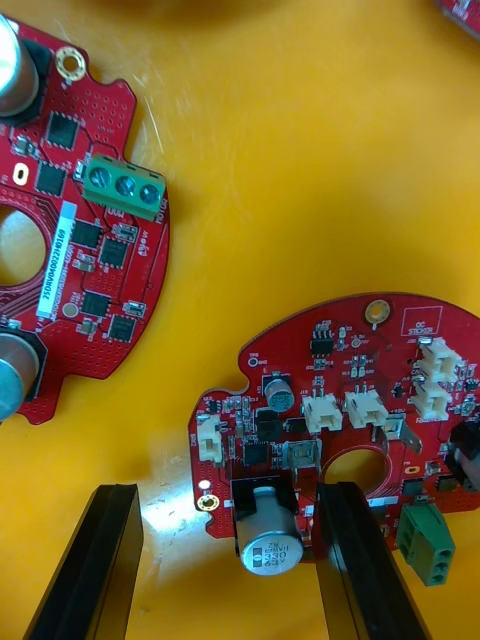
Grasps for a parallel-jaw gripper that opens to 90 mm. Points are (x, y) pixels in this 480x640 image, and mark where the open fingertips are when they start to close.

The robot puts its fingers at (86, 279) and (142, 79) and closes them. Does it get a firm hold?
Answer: Yes

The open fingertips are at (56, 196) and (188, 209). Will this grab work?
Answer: Yes

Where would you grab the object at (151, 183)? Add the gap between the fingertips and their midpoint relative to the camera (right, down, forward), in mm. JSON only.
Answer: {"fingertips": [[104, 258], [148, 115]], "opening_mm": 33, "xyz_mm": [-23, -27, 88]}

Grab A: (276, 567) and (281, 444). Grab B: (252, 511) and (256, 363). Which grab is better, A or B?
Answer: A

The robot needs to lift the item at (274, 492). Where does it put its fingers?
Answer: [[191, 518], [335, 506]]

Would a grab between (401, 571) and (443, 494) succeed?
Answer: Yes

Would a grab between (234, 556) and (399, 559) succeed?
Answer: No

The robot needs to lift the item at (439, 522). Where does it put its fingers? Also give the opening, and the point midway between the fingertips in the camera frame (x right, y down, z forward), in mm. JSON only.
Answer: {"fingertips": [[370, 533], [465, 536]], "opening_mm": 31, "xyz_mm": [57, 67, 117]}

